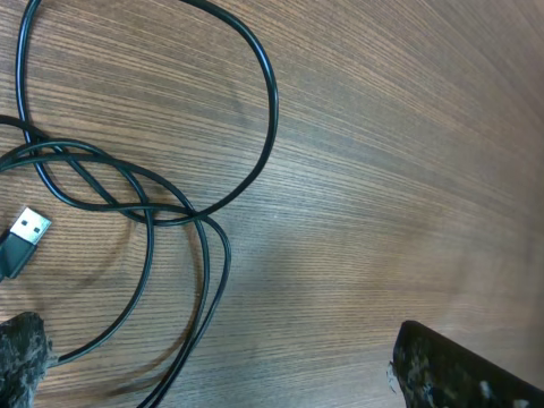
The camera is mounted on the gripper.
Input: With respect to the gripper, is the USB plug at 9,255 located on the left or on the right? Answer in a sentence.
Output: The side of the gripper that the USB plug at 9,255 is on is the left.
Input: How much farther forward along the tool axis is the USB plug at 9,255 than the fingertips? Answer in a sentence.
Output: The remaining forward travel before the fingers are even with the USB plug at 9,255 is 60mm.
